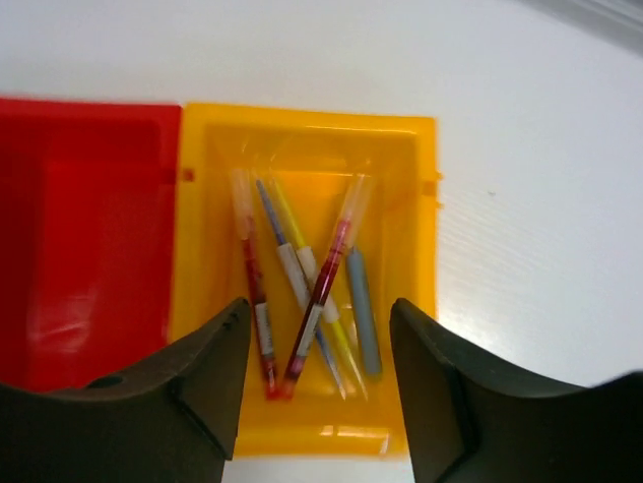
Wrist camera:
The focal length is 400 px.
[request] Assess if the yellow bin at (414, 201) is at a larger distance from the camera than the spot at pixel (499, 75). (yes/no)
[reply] No
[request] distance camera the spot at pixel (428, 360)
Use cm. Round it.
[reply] 10 centimetres
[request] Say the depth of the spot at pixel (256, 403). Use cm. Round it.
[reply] 23 centimetres
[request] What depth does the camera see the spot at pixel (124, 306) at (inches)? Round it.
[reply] 10 inches
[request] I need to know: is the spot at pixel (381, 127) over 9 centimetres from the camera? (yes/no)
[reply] Yes
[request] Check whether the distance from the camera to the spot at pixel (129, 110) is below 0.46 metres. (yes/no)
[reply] Yes
